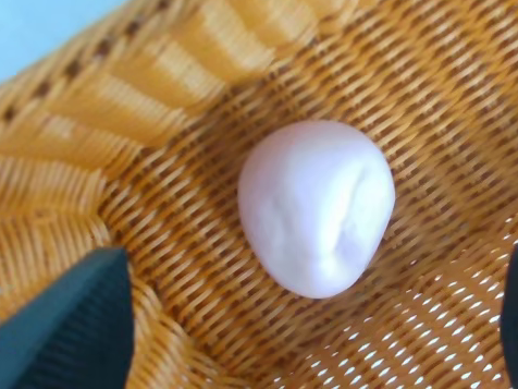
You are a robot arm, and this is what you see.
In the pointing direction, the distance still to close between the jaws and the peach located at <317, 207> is 10.6 cm.
